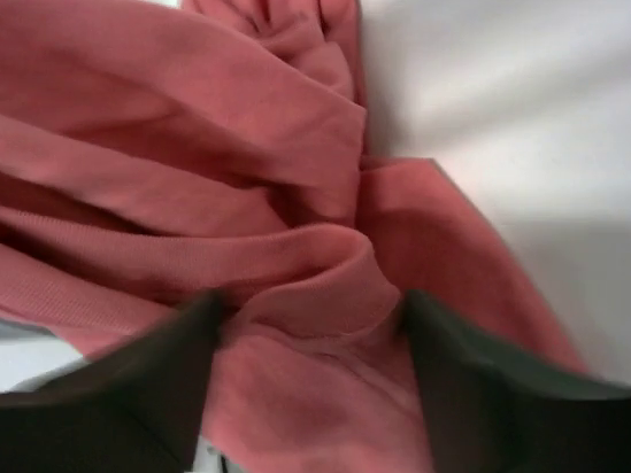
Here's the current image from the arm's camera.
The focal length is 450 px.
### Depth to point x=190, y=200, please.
136 millimeters

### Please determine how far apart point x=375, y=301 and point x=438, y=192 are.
54 millimeters

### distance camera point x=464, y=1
156 millimeters

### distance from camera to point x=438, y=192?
168 millimeters

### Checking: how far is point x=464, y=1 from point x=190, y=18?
94 millimeters

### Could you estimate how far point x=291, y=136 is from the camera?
150 millimeters

